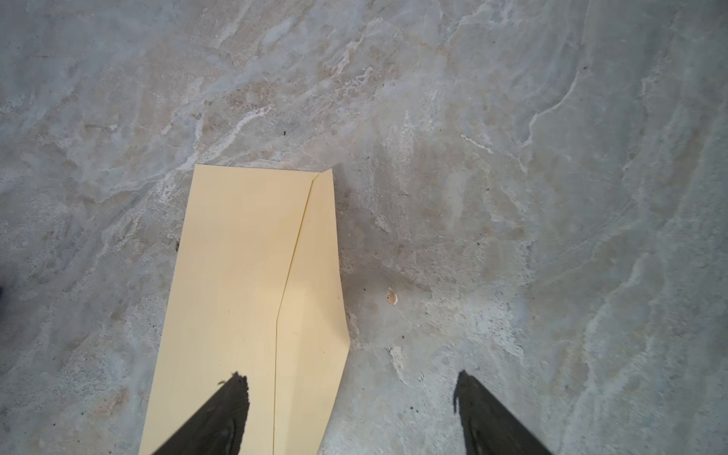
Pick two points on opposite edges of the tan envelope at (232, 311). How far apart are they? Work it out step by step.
Physical size ≈ 14.6 cm
Edges: (169, 299), (348, 334)
Size in the image = sqrt((348 - 169)^2 + (334 - 299)^2) = 182 px
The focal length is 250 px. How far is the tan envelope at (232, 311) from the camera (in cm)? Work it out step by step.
Depth = focal length * physical size / size in the image = 250 * 14.6 / 182 = 20.1 cm
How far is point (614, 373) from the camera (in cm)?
16.5
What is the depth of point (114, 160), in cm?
23.0
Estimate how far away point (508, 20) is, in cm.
20.8
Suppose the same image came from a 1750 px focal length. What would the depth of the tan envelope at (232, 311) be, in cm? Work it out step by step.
Depth = focal length * physical size / size in the image = 1750 * 14.6 / 182 = 140.4 cm
